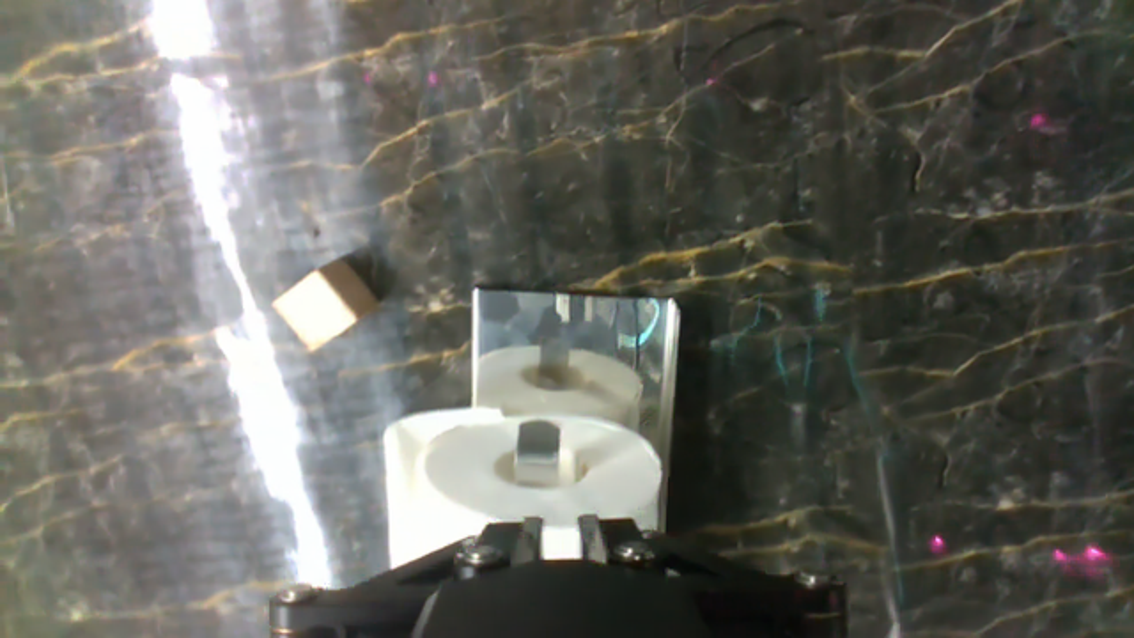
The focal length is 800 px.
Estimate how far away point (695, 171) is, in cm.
36.7
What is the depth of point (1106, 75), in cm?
33.9
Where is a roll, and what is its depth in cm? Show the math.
Pixel: (599, 392)
Edges: (477, 376), (639, 392)
Span in pixels = sqrt((639 - 477)^2 + (392 - 376)^2) = 163 px
Physical span: about 8.1 cm
Distance = focal length * physical span / span in pixels = 800 * 8.1 / 163 = 39.8 cm
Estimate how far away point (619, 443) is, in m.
0.373
